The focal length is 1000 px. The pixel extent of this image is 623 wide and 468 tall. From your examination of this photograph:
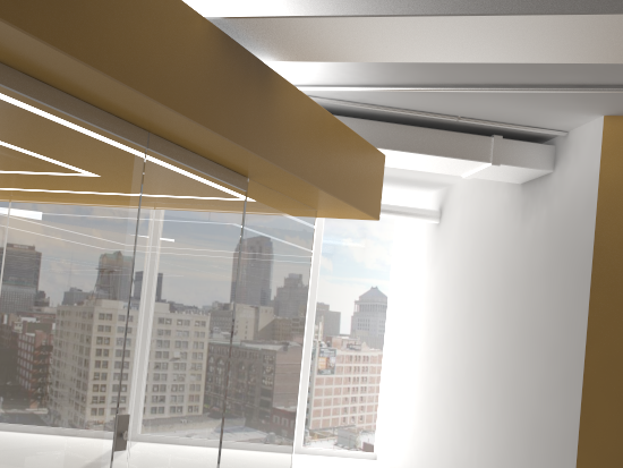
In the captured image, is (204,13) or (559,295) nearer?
(204,13)

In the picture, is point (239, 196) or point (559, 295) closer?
point (239, 196)

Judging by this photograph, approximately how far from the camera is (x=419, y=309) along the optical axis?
1599 cm

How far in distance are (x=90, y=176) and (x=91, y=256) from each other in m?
0.51

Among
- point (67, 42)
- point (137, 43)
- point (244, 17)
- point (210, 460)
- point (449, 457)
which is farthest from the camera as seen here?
point (449, 457)

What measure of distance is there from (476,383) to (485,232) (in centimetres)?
199

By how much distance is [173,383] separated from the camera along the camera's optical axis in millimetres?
7545

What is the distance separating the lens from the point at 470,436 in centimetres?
1291

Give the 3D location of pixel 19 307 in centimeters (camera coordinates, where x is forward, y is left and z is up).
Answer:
(575, 167, -42)

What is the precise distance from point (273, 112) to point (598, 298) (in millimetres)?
4134

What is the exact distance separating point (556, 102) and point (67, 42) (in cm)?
592

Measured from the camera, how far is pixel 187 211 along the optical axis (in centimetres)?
762

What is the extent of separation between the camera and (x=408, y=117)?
11079 millimetres

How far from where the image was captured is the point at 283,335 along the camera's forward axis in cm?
954

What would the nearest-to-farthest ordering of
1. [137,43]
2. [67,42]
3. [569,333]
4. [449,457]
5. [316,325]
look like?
[67,42] → [137,43] → [569,333] → [449,457] → [316,325]

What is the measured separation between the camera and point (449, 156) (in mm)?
11084

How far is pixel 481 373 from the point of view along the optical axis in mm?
12779

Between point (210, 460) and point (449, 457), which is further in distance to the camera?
point (449, 457)

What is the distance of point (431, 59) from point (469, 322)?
685 centimetres

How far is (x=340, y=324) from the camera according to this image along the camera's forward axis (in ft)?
58.2

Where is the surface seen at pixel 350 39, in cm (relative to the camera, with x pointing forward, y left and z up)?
(697, -27, 134)

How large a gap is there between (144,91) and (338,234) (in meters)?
12.0

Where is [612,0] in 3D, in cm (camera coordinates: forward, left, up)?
(594, -176, 136)
